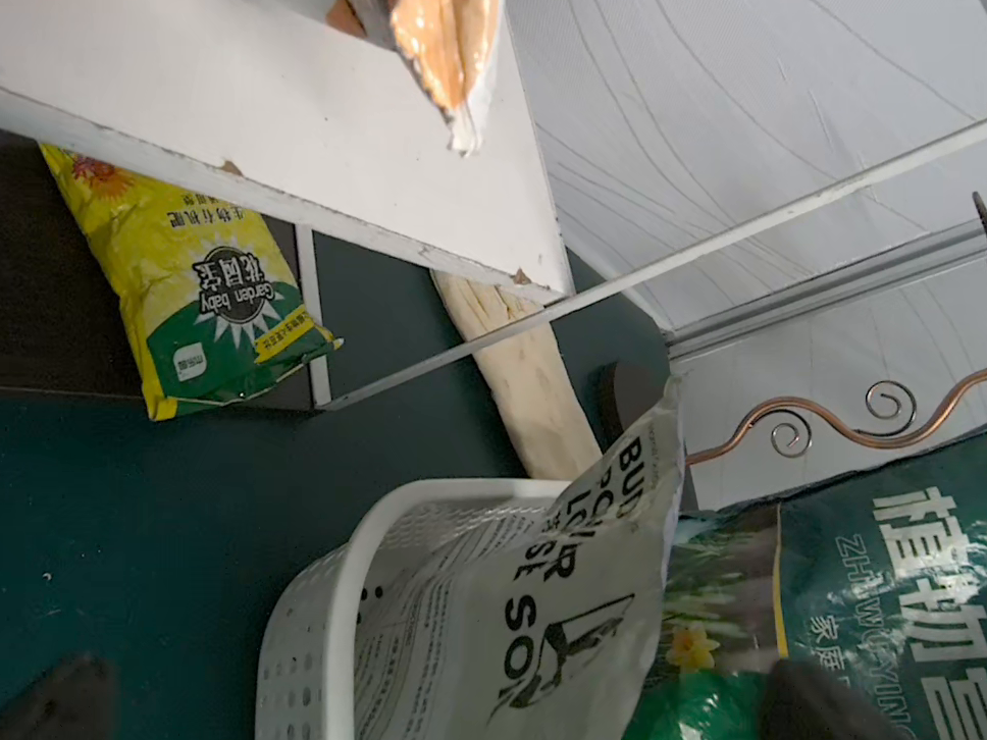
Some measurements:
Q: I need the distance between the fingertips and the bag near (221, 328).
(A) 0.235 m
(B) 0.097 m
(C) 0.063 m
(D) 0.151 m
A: (A) 0.235 m
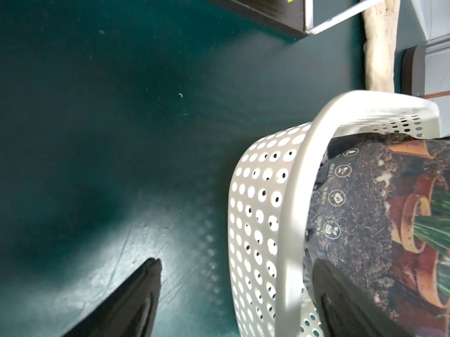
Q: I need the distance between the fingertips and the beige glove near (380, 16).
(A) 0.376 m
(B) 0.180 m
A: (A) 0.376 m
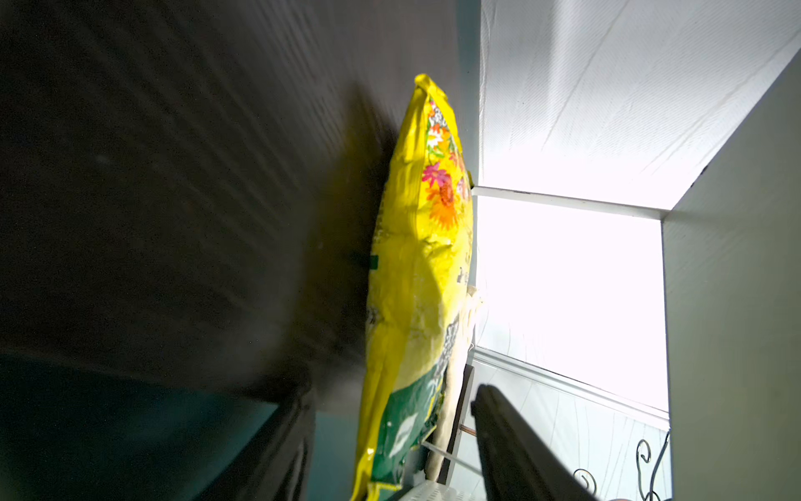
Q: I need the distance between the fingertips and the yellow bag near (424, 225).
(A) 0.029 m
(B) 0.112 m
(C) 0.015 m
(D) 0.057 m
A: (D) 0.057 m
